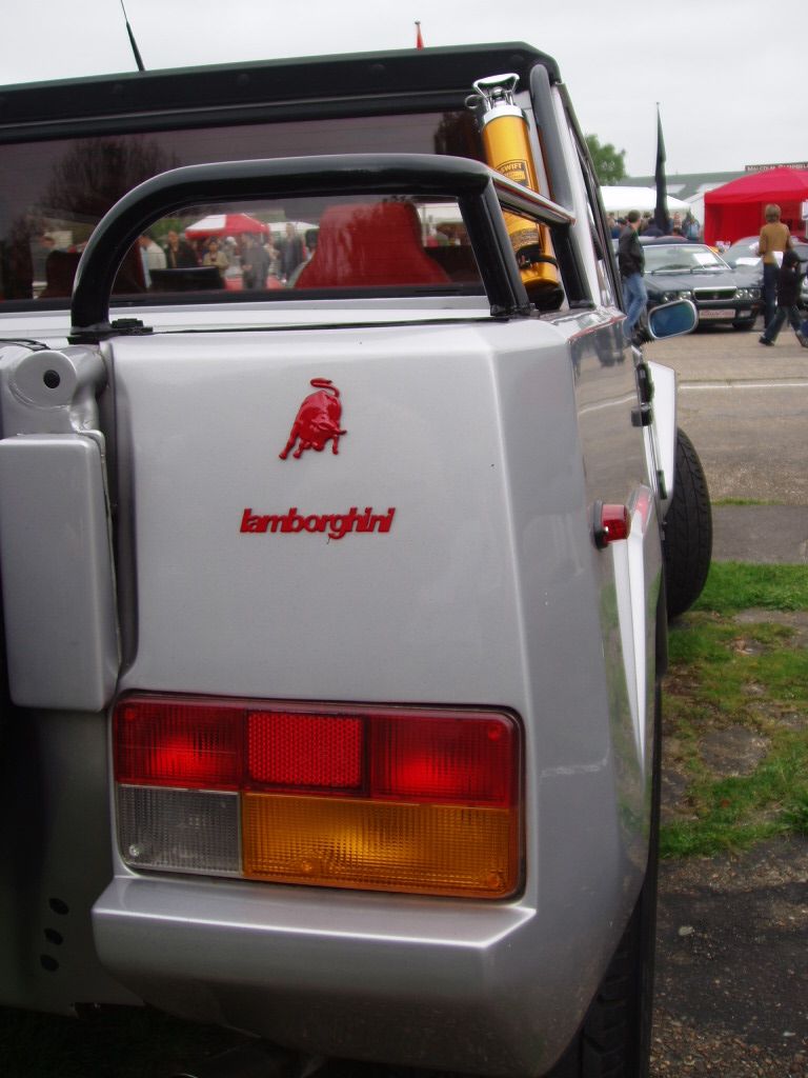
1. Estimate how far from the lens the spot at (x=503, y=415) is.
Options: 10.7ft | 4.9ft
4.9ft
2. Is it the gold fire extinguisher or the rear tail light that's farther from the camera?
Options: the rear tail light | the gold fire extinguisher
the gold fire extinguisher
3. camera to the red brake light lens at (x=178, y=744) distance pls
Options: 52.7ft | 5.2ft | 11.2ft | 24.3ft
5.2ft
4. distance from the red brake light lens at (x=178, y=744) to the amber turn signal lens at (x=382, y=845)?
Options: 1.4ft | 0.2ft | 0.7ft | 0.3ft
0.7ft
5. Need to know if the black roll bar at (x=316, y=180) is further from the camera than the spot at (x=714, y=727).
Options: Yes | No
No
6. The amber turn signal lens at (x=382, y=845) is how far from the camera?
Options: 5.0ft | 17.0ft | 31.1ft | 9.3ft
5.0ft
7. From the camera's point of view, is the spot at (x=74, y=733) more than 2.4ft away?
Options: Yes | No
Yes
